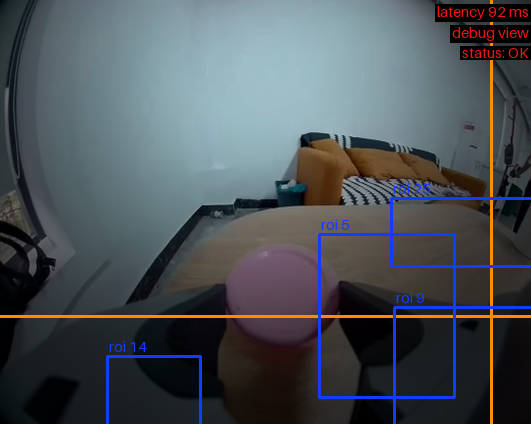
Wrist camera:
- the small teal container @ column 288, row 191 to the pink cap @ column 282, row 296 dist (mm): 832
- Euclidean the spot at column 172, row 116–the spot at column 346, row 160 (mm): 1076
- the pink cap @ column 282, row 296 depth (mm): 88
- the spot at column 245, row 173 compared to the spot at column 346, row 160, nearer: spot at column 346, row 160
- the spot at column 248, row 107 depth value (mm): 961
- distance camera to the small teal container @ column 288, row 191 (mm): 892
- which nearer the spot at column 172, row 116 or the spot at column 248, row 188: spot at column 172, row 116
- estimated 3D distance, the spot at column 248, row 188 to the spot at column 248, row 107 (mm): 612
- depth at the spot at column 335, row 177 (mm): 562
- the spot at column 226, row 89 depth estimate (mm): 898
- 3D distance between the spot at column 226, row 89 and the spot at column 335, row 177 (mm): 963
